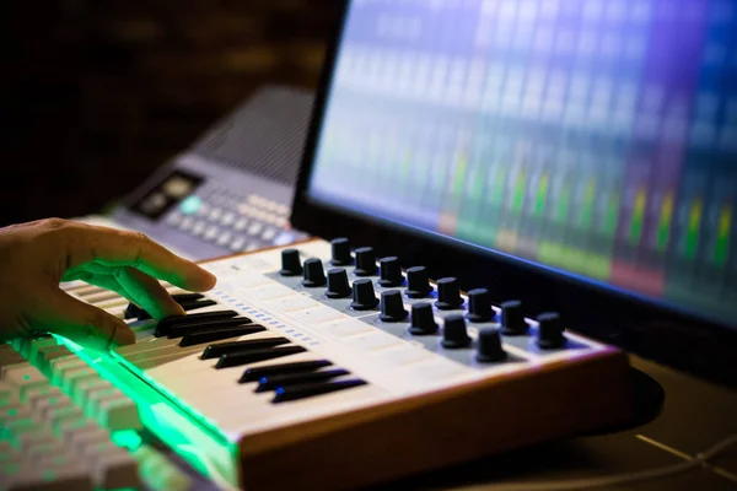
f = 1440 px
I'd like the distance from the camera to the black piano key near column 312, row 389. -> Depth: 83.2 centimeters.
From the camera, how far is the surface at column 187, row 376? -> It's roughly 87.2 centimeters from the lens.
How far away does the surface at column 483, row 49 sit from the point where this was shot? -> About 99.9 centimeters.
